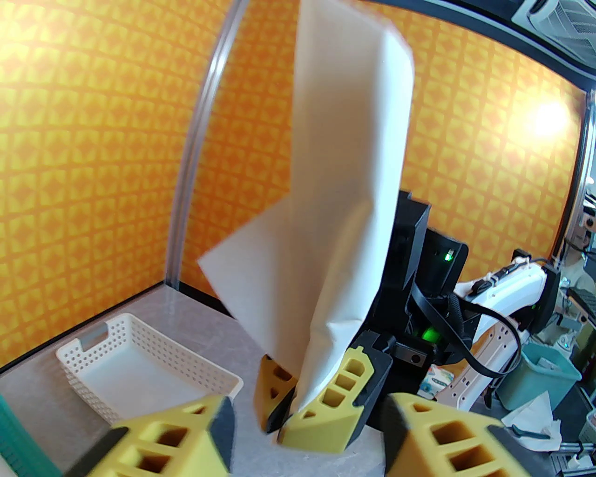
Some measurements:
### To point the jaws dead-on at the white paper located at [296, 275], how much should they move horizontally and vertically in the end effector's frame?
0.2 in to the right / 0.7 in up

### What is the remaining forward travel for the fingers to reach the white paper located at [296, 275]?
approx. 1.7 in

